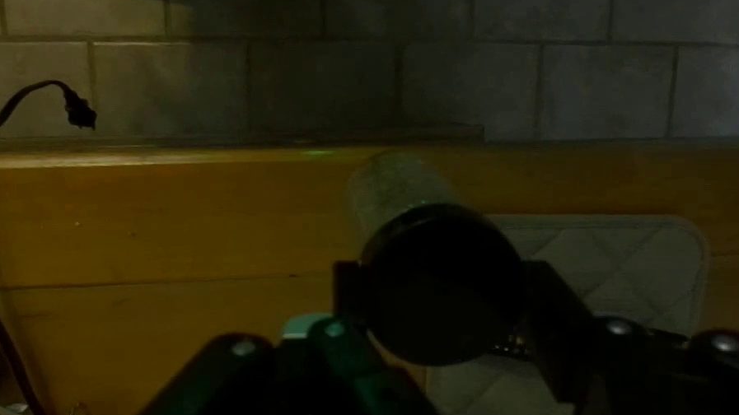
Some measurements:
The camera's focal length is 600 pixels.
please estimate depth for the spot at (x=624, y=218)
Round it.
=> The camera's distance to the spot at (x=624, y=218) comes out to 45 cm.
Quick one: depth of the spot at (x=689, y=151)? Round it.
=> The camera's distance to the spot at (x=689, y=151) comes out to 46 cm.
Can you tell how far the spot at (x=366, y=331) is from the camera? Round it.
=> Along the camera's viewing axis, the spot at (x=366, y=331) is 13 cm out.
I need to know if the spot at (x=703, y=245) is closer than 100 cm to the camera.
=> yes
Please tell me the depth of the spot at (x=230, y=90) as seen from the camera. Round it.
=> From the lens, the spot at (x=230, y=90) is about 121 cm away.
